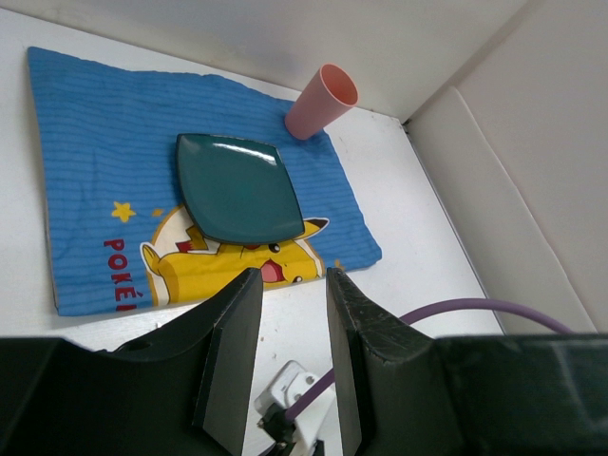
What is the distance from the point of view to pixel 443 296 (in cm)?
72.6

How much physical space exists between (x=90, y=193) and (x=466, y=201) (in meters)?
0.804

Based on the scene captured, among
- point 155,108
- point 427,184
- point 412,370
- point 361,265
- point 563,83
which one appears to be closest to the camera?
point 412,370

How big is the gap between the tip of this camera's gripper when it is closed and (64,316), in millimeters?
321

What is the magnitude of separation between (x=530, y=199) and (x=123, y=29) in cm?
83.1

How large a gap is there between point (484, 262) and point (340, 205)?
435 millimetres

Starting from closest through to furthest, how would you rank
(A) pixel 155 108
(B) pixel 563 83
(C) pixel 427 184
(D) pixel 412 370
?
(D) pixel 412 370, (A) pixel 155 108, (B) pixel 563 83, (C) pixel 427 184

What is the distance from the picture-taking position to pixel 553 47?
75.2cm

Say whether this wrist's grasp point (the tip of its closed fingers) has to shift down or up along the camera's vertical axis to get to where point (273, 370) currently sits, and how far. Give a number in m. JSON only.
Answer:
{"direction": "down", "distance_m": 0.153}

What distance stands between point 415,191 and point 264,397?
705 millimetres

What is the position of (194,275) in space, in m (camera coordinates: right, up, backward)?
(-0.135, -0.050, -0.448)

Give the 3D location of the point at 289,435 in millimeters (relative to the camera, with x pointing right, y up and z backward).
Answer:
(-11, -133, -242)

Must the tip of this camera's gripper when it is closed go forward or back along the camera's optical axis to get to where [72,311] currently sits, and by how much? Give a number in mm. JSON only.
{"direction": "forward", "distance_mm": 201}

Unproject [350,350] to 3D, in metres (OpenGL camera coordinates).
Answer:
(0.009, -0.024, -0.077)

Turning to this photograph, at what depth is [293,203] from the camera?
0.583 meters

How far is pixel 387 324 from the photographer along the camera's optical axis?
8.7 centimetres

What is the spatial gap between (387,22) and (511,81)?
33.4 centimetres

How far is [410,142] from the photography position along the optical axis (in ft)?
3.311

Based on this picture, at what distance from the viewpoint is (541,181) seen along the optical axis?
30.79 inches

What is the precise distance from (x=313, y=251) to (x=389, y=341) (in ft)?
1.658

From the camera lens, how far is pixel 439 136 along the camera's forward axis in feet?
3.161

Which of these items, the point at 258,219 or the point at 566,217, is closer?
the point at 258,219

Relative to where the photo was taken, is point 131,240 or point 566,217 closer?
point 131,240

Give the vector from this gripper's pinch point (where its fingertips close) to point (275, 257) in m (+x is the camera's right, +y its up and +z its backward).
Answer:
(-0.039, -0.019, -0.382)

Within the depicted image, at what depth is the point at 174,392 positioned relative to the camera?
55 millimetres

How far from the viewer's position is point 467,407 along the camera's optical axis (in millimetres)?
31

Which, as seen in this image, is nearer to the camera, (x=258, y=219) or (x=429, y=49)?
(x=258, y=219)
